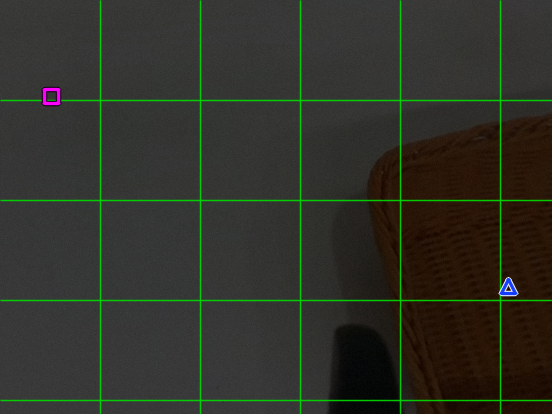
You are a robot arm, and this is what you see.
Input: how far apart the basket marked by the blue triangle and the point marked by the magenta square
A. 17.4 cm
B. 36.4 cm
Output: B. 36.4 cm
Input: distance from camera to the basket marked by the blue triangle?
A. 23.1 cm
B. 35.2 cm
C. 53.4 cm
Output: C. 53.4 cm
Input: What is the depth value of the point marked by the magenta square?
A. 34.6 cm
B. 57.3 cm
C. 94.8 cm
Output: B. 57.3 cm
